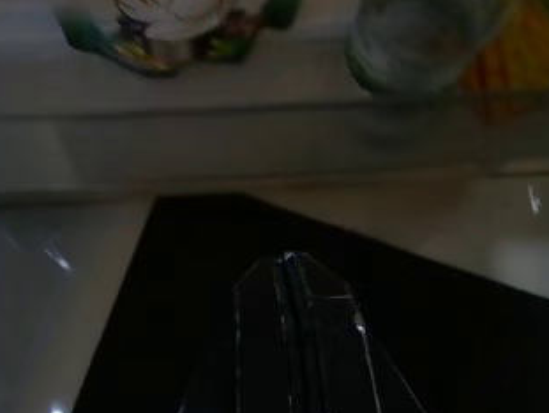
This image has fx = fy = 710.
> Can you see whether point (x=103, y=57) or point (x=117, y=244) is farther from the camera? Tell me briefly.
That's point (x=117, y=244).
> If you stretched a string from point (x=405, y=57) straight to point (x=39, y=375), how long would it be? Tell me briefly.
It comes to 481 mm.
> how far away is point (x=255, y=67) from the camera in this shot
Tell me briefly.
The depth is 382 mm.
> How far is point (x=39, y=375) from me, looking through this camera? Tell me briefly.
Approximately 633 mm.
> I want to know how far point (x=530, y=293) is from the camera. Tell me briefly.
About 691 mm.
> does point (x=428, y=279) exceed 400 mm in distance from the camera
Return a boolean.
true
